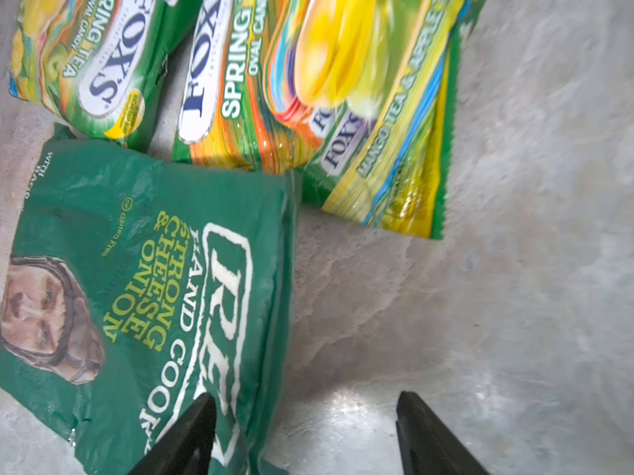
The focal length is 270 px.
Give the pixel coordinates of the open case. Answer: Not found
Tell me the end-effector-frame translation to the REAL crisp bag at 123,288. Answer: Left by 10.1 centimeters / up by 0.4 centimeters / forward by 6.6 centimeters
